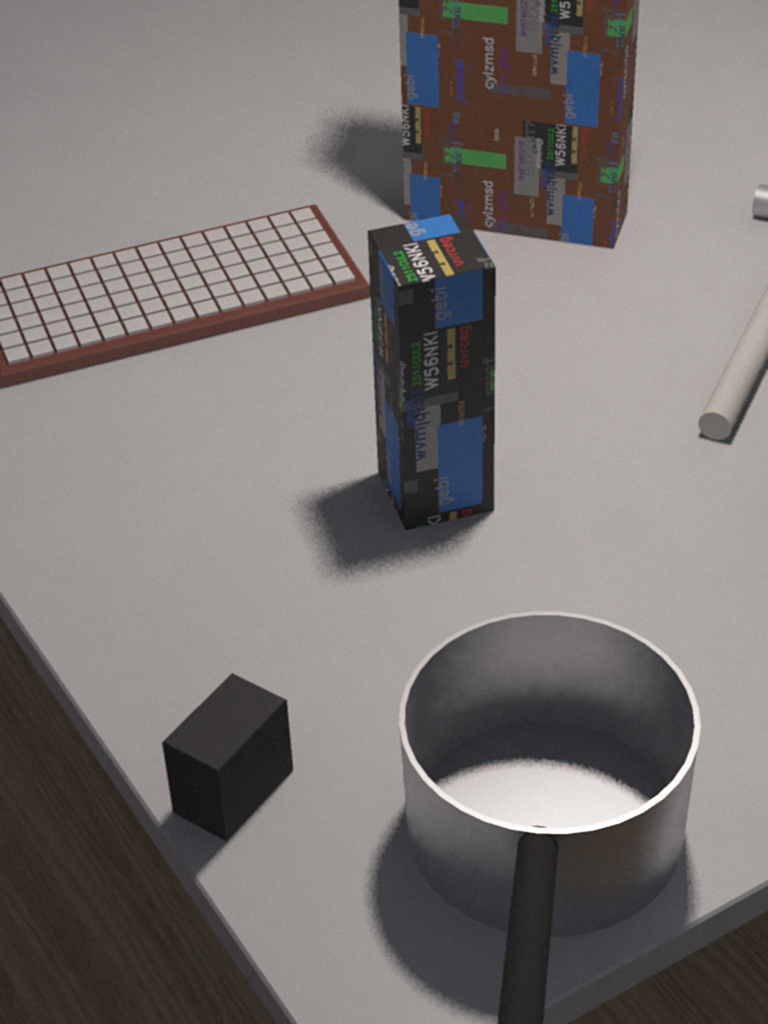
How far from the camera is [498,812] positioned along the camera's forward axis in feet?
3.953

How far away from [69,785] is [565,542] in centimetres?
122.8

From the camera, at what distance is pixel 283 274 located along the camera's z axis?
5.288ft

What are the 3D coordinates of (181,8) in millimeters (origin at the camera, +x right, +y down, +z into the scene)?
(-201, -499, 1993)

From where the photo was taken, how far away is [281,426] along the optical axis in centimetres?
149.4

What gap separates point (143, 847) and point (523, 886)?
140.5cm

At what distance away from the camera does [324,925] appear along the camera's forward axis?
115.1 centimetres

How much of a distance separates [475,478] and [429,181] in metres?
0.372

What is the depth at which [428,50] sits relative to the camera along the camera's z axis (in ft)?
5.194

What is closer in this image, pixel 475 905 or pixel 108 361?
pixel 475 905

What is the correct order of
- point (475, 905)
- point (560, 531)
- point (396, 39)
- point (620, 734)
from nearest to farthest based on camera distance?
1. point (475, 905)
2. point (620, 734)
3. point (560, 531)
4. point (396, 39)

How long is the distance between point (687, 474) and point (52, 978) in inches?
44.94

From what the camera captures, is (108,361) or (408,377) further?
(108,361)

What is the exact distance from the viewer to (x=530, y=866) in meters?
1.053

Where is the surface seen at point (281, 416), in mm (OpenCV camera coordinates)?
(-77, -71, 1503)

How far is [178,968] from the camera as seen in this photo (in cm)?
225.3

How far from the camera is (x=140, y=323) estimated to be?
1568 mm
